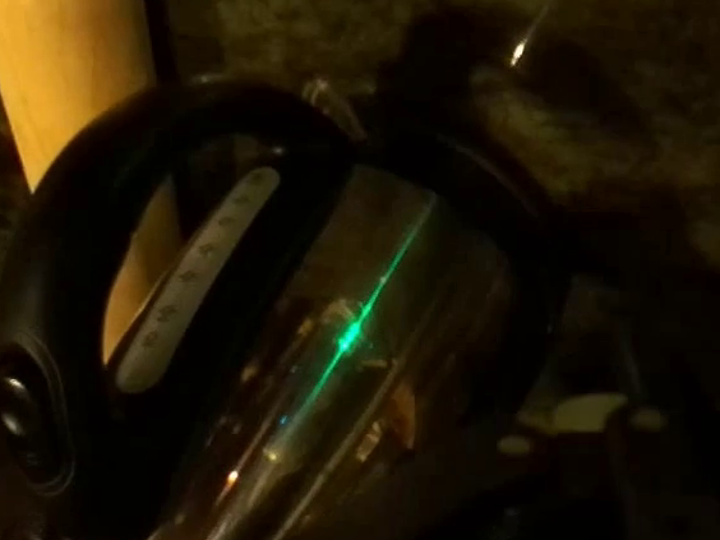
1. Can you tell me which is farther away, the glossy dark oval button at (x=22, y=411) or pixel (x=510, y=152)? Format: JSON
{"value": "pixel (x=510, y=152)"}
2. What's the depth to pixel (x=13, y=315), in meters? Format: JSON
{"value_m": 0.260}
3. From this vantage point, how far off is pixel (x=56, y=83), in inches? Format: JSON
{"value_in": 15.6}
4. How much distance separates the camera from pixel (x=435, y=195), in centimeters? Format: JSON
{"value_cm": 36.5}
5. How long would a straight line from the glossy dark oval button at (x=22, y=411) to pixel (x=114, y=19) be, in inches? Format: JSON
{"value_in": 7.4}
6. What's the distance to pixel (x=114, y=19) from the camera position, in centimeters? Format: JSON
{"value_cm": 39.1}
